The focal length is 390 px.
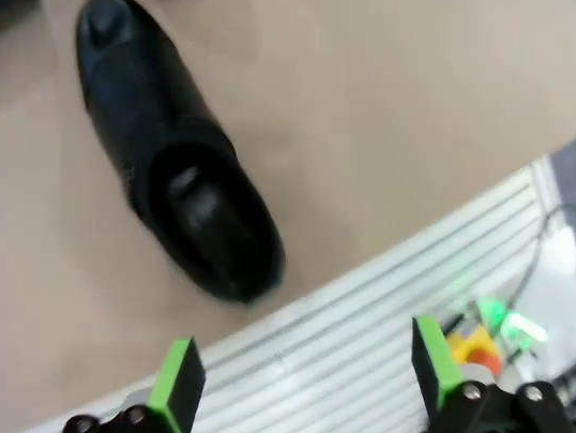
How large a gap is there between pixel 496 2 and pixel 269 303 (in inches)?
16.38

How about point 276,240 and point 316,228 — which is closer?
point 276,240

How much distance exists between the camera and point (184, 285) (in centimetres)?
32.1

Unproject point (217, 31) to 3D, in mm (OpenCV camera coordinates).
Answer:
(-61, -159, 306)

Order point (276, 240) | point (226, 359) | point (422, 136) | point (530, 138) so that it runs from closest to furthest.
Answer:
point (276, 240) < point (422, 136) < point (530, 138) < point (226, 359)

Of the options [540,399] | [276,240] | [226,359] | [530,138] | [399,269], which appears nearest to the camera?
[540,399]

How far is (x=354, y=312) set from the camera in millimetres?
507

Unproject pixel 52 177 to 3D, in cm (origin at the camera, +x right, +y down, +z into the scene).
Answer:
(-20.1, -3.4, 28.9)

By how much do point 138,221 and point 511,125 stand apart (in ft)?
1.284

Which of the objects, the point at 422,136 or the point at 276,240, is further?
the point at 422,136

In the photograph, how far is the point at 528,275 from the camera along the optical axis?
531 mm

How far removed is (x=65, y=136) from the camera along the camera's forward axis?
0.288 m

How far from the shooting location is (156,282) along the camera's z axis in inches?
12.44

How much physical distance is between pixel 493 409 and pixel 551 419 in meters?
0.018

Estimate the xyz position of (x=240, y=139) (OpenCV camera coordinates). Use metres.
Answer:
(-0.040, -0.064, 0.320)

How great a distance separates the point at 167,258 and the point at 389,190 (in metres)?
0.207

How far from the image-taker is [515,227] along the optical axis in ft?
1.797

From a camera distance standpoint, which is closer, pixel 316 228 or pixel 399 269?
pixel 316 228

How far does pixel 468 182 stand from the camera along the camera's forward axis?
0.368m

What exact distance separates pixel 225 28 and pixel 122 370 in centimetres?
31.8

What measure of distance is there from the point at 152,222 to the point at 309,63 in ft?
0.642

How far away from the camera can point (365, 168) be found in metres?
0.344

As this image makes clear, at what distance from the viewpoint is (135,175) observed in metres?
0.221
